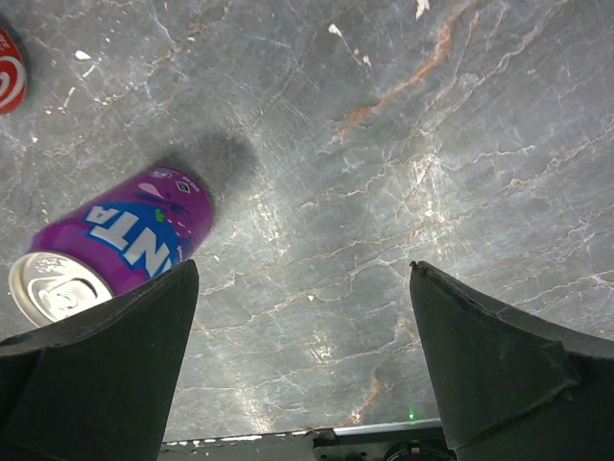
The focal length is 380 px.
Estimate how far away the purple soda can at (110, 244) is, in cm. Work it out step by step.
True span ~ 12.1 cm
Edges: (14, 299), (205, 192)
Apparent span = sqrt((205 - 14)**2 + (299 - 192)**2) = 219 px
Distance = focal length * true span / apparent span = 380 * 12.1 / 219 = 21.0 cm
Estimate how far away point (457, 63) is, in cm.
20.8
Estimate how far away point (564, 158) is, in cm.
22.2
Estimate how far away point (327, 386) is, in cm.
33.7
